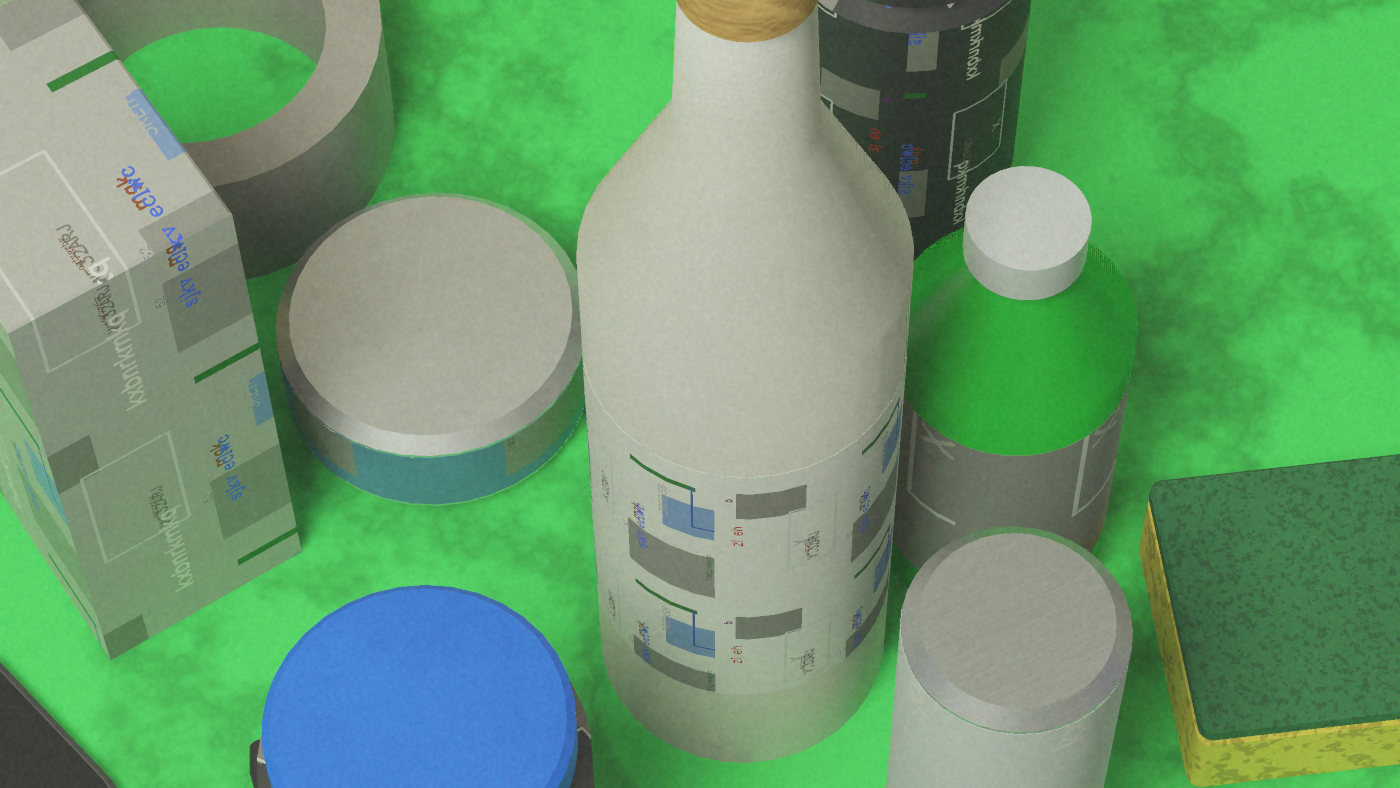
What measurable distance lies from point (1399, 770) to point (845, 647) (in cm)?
15.4

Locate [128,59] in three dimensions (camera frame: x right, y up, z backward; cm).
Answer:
(-16.9, 9.9, -108.3)

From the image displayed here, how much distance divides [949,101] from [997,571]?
0.533 feet

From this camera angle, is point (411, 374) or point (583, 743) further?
point (411, 374)

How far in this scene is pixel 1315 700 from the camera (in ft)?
3.06

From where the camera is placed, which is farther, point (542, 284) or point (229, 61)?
point (229, 61)

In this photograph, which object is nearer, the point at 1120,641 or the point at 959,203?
the point at 1120,641

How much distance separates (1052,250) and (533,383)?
175 mm

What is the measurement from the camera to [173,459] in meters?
0.92

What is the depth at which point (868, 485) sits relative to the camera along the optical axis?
0.86 metres

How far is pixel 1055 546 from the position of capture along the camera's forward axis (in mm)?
843

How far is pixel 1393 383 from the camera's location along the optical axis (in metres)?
1.02

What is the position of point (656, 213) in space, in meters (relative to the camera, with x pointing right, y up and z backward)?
(-0.009, 0.039, -0.788)

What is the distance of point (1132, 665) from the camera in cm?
97.7

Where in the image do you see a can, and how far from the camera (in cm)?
[433,348], 98.9 cm

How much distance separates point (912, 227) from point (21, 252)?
0.26 meters

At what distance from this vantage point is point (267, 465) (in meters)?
0.95

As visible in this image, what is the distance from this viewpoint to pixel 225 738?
38.09 inches
